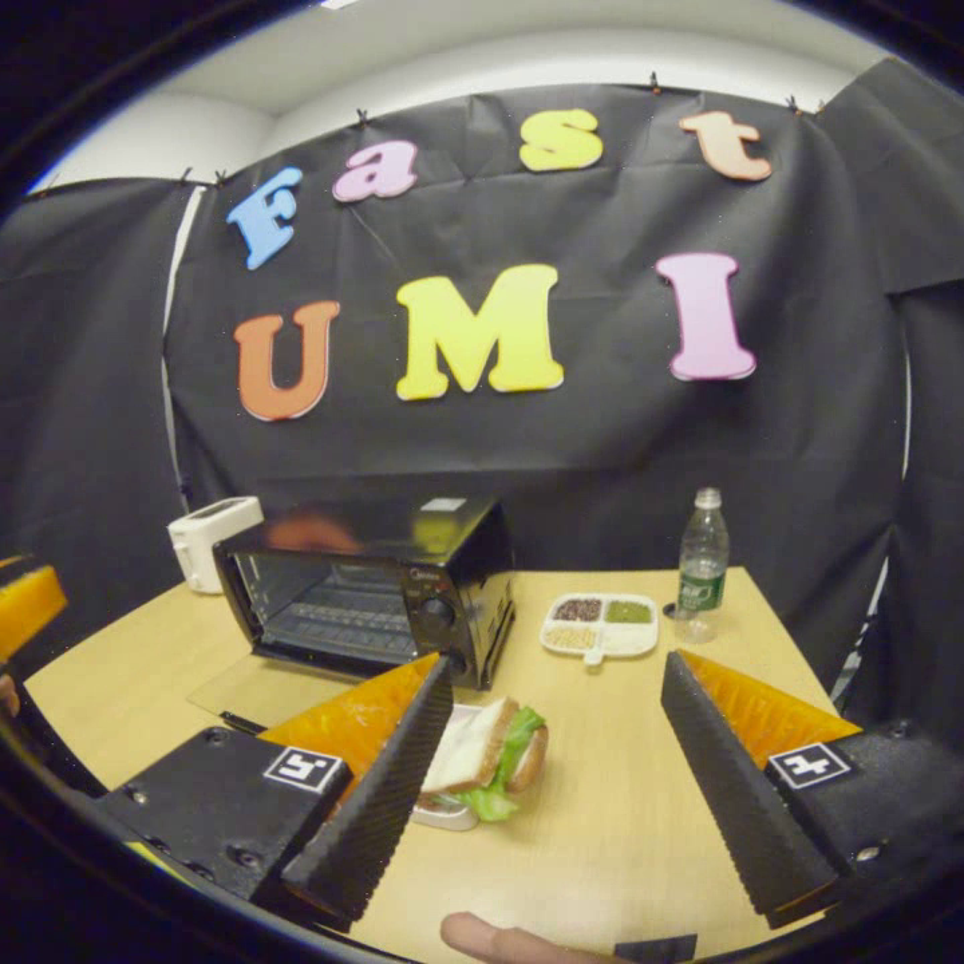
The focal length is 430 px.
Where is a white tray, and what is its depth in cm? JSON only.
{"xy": [616, 637], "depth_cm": 55.8}
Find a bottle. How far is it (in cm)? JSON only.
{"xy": [704, 544], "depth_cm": 51.3}
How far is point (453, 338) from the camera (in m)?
0.850
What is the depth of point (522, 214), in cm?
76.0
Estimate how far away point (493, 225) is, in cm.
77.5
